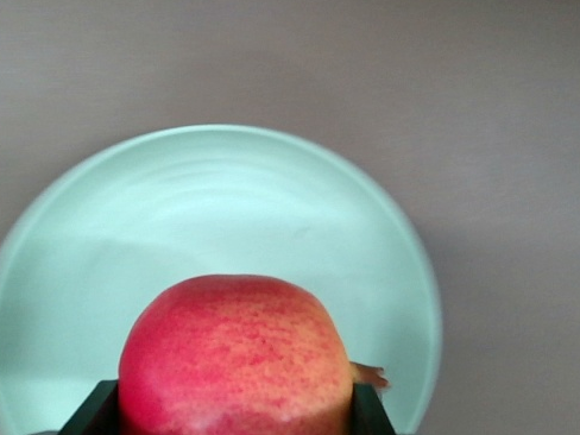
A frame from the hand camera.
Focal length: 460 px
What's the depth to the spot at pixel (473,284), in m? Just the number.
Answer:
0.275
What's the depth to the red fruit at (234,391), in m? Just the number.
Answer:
0.117
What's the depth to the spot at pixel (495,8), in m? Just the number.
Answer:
0.259
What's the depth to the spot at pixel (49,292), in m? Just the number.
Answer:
0.226
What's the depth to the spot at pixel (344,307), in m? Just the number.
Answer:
0.258
